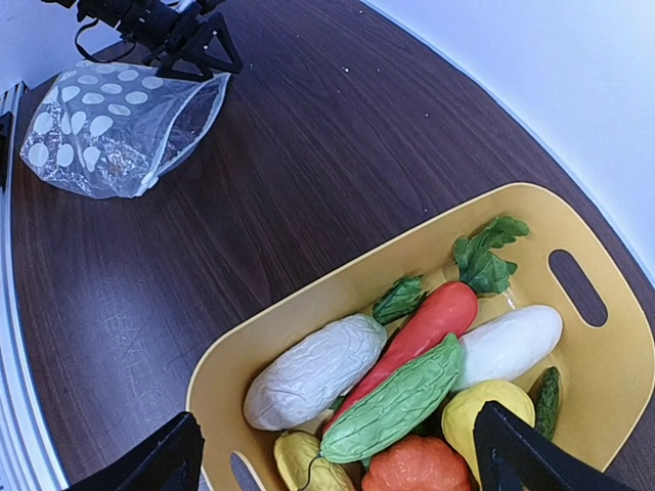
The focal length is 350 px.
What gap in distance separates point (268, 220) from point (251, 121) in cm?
14.8

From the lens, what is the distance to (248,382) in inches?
9.58

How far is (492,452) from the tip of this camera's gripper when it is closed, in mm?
45

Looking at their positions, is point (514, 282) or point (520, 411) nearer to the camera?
point (520, 411)

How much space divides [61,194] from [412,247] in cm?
42.3

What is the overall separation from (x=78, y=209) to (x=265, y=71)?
319 millimetres

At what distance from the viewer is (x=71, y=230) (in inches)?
12.90

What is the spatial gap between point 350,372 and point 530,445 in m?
0.185

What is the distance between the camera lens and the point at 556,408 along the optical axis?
0.238 m

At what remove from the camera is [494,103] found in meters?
0.460

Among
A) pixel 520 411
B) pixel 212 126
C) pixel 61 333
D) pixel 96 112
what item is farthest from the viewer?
pixel 212 126

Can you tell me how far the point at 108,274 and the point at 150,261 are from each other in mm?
52

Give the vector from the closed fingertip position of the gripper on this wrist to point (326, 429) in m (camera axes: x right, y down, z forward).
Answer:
(-0.006, 0.076, 0.129)

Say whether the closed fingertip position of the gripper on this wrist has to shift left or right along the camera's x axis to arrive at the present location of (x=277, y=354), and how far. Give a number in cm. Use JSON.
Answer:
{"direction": "left", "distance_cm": 4.3}

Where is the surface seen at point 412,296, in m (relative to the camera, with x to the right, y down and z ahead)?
(0.066, 0.044, 0.281)

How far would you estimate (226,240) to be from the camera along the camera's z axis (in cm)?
33.4

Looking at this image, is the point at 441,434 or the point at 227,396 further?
the point at 441,434

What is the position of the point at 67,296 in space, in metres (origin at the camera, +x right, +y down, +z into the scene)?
(-0.284, 0.057, 0.293)

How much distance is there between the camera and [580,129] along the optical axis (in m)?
0.382

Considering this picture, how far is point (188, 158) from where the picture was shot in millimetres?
379

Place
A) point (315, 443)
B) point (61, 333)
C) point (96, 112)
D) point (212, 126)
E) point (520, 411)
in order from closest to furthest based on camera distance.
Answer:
point (520, 411) → point (315, 443) → point (61, 333) → point (96, 112) → point (212, 126)

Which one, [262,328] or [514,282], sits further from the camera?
[514,282]

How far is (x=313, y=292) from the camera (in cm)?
20.0

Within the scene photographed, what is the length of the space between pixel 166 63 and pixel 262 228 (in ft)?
0.729

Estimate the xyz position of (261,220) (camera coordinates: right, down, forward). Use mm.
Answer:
(-72, -23, 346)

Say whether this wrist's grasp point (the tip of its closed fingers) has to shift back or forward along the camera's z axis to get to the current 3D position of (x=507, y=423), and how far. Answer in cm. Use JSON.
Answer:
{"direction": "back", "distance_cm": 1.9}

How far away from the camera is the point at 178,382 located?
0.270 meters
